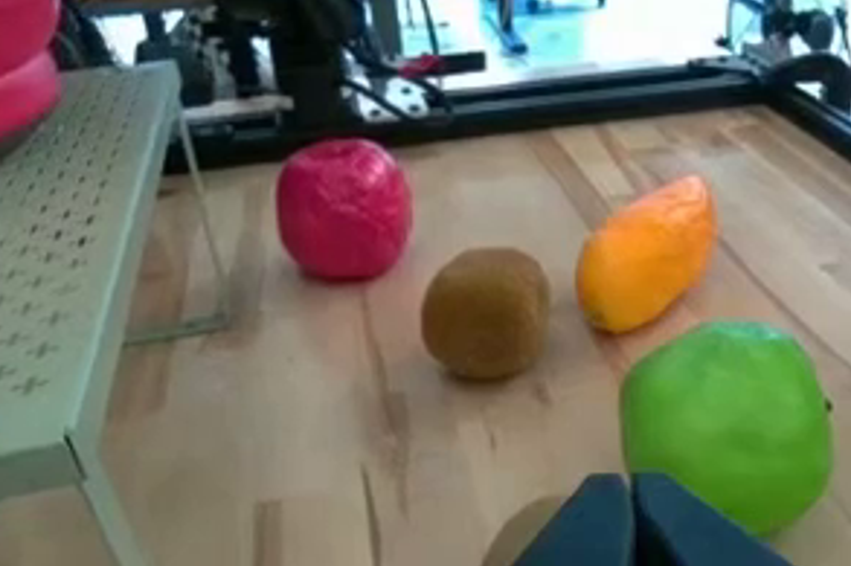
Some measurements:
If you had to point to where the small orange fruit at column 649, row 251 is, would you point left or right of centre?
Right.
Cropping in from just one edge, from which edge, bottom or top, would the green ball survive longer than the small orange fruit at column 649, row 251?
Top.
Suppose a person claims the small orange fruit at column 649, row 251 is farther from the lens than the green ball. Is that person wrong or right?
Right.
